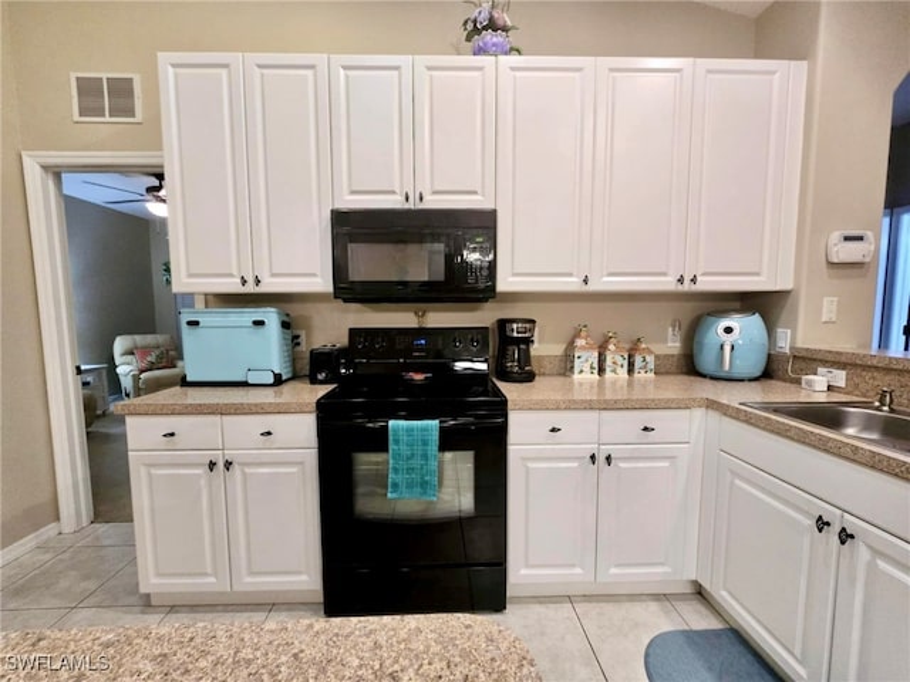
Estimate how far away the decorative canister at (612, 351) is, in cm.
232.6
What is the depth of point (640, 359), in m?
2.35
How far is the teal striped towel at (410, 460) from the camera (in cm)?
173.6
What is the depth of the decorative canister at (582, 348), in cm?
231.2
